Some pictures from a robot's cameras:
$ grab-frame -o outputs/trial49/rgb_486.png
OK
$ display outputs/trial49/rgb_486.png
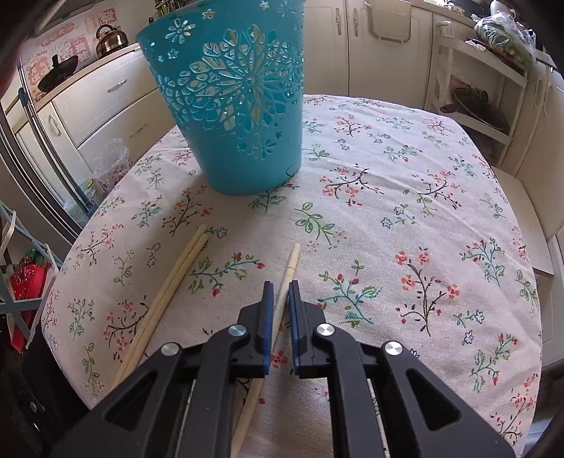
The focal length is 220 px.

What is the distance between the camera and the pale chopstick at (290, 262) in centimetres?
That's 14.2 cm.

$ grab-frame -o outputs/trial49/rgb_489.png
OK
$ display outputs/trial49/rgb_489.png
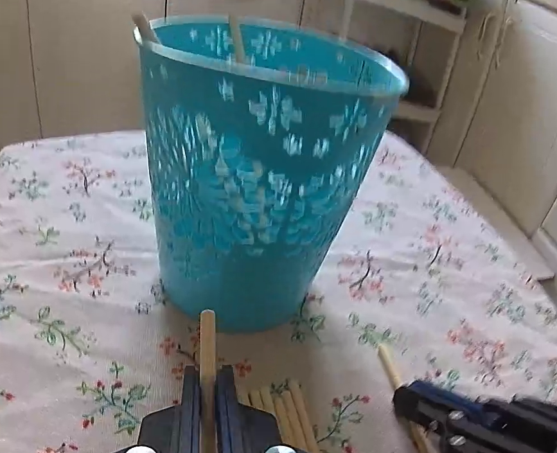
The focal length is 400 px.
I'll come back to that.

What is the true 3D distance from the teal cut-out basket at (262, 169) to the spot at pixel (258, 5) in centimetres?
Roughly 98.9 cm in a straight line.

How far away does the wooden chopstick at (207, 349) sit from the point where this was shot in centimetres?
12.7 cm.

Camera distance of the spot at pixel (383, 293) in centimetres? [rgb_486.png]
I'd say 12.0 cm.

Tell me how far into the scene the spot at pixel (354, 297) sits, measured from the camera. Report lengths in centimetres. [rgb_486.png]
It's 12.2 cm away.

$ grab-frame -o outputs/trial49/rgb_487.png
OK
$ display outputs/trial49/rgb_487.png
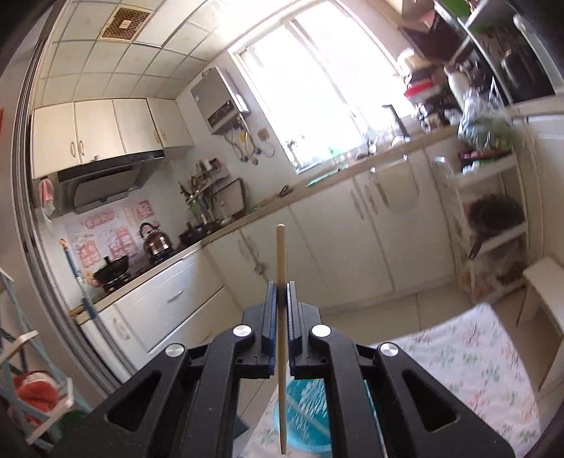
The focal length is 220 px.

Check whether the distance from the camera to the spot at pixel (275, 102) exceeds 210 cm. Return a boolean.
false

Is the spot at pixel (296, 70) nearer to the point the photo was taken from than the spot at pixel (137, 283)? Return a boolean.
false

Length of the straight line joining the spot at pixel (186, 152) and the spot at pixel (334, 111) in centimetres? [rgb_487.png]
About 145.2 cm, straight-line.

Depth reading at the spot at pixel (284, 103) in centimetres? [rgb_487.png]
That's 147.1 cm.

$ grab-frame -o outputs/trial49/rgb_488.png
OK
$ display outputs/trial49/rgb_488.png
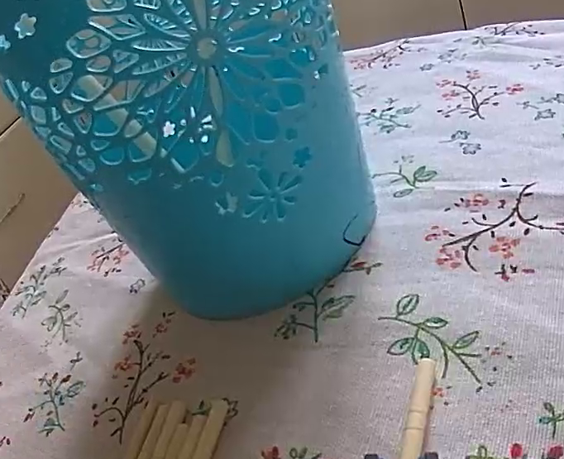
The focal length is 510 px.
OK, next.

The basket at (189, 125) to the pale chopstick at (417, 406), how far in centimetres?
They're about 10.3 cm apart.

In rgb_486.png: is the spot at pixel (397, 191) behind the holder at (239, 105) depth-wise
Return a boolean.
true

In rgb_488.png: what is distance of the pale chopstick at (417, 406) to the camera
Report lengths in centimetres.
Close to 13.2 cm.

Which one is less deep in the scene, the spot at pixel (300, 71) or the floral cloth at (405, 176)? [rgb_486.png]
The spot at pixel (300, 71).

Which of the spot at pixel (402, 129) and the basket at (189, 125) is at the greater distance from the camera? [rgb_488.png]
The spot at pixel (402, 129) is the farther one.

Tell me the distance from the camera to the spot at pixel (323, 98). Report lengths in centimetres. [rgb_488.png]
16.4 cm or so.

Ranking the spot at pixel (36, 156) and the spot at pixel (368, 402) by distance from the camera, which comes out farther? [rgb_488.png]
The spot at pixel (36, 156) lies farther out.

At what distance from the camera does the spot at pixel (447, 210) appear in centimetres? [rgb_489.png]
Close to 40.5 cm.

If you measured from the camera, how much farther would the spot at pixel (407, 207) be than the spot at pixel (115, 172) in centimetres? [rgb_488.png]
by 5.5 cm

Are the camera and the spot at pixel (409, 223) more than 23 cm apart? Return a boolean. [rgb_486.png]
false

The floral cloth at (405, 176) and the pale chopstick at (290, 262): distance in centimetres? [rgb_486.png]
My estimate is 14.1 cm.

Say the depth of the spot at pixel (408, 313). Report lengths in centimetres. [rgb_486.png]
The spot at pixel (408, 313) sits about 10.9 cm away.

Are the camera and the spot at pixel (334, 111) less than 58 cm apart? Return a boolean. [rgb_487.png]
false

